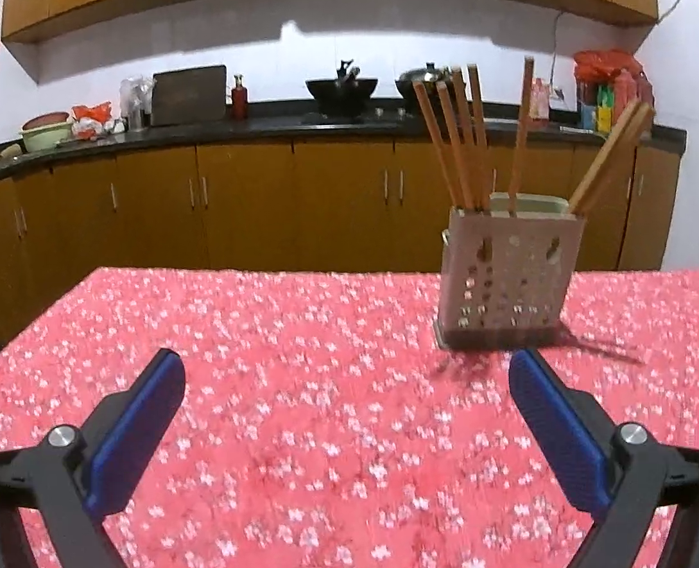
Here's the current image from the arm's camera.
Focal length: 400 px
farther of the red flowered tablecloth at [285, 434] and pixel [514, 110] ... pixel [514, 110]
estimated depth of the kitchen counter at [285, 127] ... 4.5ft
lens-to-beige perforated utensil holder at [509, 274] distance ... 1.1ft
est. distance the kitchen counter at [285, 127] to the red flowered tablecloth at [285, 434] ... 4.3ft
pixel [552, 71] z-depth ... 5.8ft
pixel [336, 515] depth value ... 0.7ft
